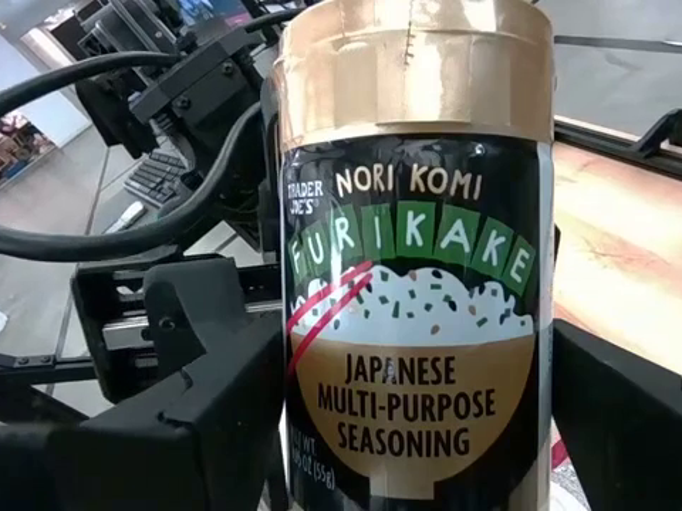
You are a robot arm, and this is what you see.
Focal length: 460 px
What depth would a depth sensor at the camera report for the jar at (409, 270)? -> 7.6 centimeters
Depth to the point at (333, 75), please. -> 8.0 centimeters
Guess how far the point at (264, 347) is from the lens. -> 8.5 centimeters
farther from camera: the point at (198, 416) than the point at (546, 466)? -> No
distance from the point at (247, 354) to the jar at (409, 270)? -> 3.2 centimeters
distance from camera to the point at (463, 321)? -> 7.6 centimeters
